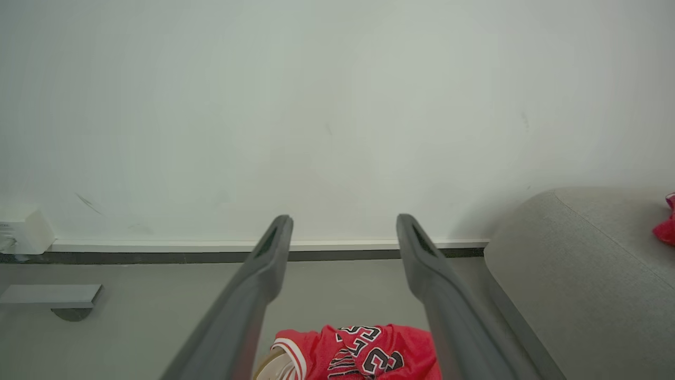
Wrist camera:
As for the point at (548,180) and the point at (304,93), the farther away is the point at (548,180).
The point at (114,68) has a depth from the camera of 15.0 inches.
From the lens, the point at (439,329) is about 2.7 inches away.
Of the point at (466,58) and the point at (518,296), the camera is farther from the point at (518,296).
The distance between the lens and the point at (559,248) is 17.7 inches.
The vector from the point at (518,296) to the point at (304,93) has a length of 23.2 inches.
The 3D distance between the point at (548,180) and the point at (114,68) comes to 37.7 inches.
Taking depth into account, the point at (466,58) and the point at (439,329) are 20.7 inches apart.
